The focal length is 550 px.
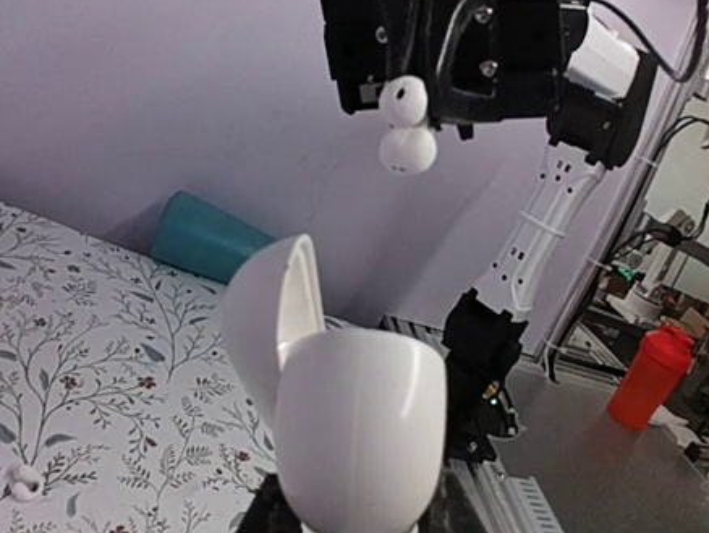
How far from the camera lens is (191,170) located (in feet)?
2.376

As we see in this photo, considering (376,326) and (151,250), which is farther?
(376,326)

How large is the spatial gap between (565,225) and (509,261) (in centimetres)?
7.1

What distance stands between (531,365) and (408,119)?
2.673 ft

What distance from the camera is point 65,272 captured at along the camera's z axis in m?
0.584

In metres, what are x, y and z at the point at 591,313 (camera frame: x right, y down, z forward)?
(0.592, 0.125, 1.296)

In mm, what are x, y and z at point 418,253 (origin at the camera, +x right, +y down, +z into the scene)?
(94, -19, 810)

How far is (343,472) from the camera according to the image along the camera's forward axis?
0.063 metres

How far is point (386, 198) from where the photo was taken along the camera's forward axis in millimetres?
772

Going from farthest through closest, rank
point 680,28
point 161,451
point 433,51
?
point 680,28, point 161,451, point 433,51

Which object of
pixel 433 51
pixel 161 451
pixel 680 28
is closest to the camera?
pixel 433 51

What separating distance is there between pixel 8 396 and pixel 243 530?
1.343 feet

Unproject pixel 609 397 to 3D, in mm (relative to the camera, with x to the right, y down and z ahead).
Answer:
(437, 233, 869)

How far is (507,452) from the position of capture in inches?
23.99

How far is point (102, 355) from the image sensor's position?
0.488 m

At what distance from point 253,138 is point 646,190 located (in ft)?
1.990

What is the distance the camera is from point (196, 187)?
2.406 feet

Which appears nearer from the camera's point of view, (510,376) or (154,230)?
(154,230)

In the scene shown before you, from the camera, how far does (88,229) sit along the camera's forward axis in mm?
736

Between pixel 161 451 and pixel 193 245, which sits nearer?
pixel 161 451

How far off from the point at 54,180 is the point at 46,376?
387 mm

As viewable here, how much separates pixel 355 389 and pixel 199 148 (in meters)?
0.702

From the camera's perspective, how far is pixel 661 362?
744 millimetres
